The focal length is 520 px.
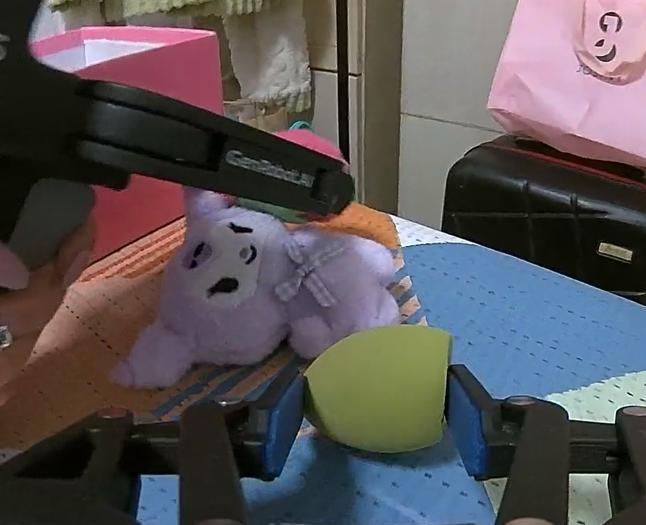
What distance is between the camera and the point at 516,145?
0.765 m

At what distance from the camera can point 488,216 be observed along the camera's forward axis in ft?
2.394

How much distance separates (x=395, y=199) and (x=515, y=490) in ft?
3.733

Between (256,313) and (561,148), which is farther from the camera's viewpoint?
(561,148)

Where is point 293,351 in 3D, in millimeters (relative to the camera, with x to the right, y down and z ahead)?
(-12, 36, 215)

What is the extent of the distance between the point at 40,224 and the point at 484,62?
2.843 feet

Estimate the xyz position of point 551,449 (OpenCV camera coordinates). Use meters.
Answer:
(0.036, 0.030, 0.076)

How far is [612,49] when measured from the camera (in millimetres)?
607

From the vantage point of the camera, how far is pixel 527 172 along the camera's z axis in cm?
69.4

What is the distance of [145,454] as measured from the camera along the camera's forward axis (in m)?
0.090

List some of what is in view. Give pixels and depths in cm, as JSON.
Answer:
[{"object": "purple plush toy", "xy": [239, 294], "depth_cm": 20.4}, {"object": "patchwork cover", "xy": [523, 330], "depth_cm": 22.3}]

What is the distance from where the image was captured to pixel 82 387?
201mm

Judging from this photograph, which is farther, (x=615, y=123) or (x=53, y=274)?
(x=615, y=123)

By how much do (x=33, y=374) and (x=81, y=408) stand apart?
0.036m

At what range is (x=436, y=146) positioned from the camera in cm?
97.3

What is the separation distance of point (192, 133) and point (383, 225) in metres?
0.205

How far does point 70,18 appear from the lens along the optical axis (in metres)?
0.821

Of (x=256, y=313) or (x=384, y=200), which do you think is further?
(x=384, y=200)
